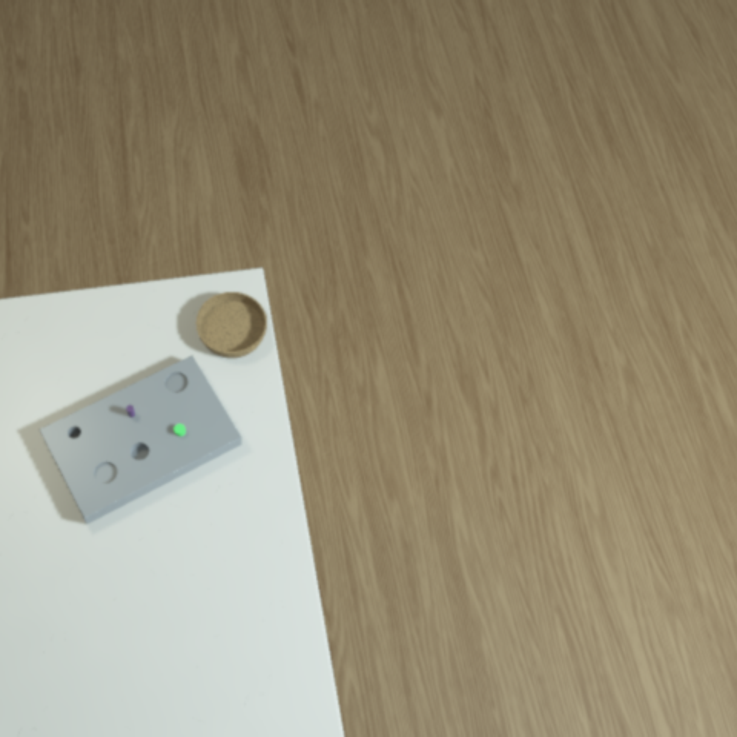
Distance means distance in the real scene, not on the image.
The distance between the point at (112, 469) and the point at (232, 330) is 20.3 cm.
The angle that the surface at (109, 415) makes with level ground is 0°.
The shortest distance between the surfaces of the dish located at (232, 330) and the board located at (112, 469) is 2.0 cm.
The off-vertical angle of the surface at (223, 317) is 90°.
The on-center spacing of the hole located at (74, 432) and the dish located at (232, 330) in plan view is 20.5 cm.
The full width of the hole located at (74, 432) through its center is 1.4 cm.
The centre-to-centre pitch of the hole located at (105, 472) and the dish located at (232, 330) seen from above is 21.3 cm.
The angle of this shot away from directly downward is 28°.
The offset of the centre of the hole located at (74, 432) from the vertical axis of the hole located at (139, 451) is 7.0 cm.
